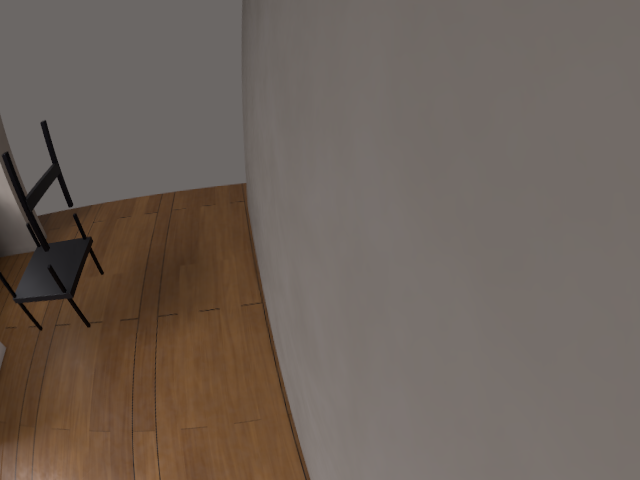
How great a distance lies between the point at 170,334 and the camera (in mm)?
1673

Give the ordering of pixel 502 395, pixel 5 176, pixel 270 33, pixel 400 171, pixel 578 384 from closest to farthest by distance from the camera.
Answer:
pixel 578 384, pixel 502 395, pixel 400 171, pixel 270 33, pixel 5 176

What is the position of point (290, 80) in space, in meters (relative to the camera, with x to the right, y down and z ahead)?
(-0.050, -0.273, 0.481)

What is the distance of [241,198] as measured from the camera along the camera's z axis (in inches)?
111.74

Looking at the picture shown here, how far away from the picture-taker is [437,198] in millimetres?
164

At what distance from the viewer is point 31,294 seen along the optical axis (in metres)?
1.108

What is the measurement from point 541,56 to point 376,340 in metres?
0.253

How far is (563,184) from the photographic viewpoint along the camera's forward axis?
8.6cm

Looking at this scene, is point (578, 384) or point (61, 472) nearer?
point (578, 384)

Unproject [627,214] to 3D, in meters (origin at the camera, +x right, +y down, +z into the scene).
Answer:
(0.095, -0.008, 0.062)

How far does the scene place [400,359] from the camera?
229mm

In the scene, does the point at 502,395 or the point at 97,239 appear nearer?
the point at 502,395

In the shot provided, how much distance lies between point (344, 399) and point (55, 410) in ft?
6.147

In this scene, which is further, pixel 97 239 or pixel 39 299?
pixel 97 239

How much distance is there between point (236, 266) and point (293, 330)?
144.5cm

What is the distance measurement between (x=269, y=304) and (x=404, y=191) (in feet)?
4.906

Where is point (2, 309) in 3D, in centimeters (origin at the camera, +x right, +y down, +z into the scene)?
(-256.4, 56.1, 150.7)

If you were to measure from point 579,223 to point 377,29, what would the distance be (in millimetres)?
190

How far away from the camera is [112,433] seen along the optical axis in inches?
44.76

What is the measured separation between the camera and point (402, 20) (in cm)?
15.8

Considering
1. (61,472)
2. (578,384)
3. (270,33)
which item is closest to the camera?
(578,384)

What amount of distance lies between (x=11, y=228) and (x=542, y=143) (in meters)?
3.355

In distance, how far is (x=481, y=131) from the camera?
122 millimetres
